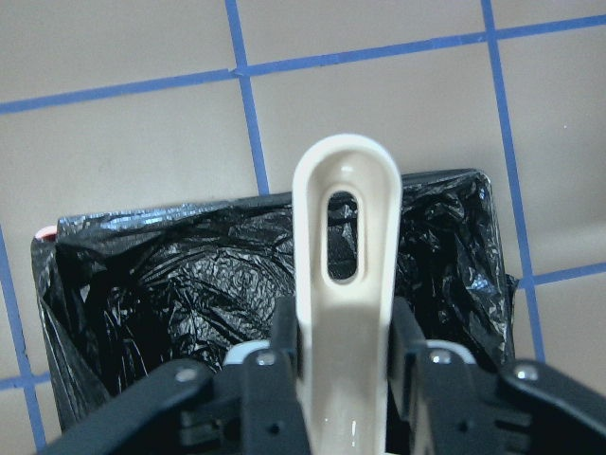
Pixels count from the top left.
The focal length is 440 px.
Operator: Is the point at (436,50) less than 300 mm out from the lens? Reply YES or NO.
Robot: NO
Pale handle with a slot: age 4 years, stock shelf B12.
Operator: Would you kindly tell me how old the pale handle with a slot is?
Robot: 4 years
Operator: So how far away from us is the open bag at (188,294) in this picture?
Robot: 383 mm
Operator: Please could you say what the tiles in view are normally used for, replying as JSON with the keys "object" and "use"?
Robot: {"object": "tiles", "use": "covering a floor or other surface"}
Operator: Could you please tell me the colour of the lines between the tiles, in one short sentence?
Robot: The lines between the tiles are blue.
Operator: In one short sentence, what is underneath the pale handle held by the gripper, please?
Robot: A black plastic bag is under the pale handle.
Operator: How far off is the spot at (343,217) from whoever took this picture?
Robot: 390 mm
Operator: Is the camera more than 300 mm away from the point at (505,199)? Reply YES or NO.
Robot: YES
